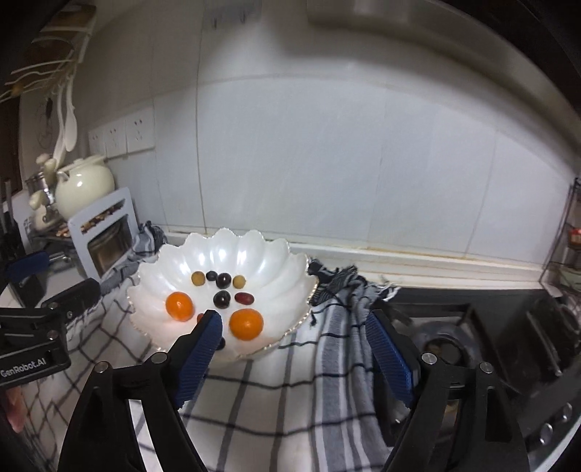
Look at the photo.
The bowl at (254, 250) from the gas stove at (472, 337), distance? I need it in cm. 40.5cm
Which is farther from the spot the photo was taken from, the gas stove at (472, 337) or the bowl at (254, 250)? the bowl
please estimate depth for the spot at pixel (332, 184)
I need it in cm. 38.1cm
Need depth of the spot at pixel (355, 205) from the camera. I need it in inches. 15.5in
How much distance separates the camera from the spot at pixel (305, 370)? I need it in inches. 10.1in
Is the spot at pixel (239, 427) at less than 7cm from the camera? no
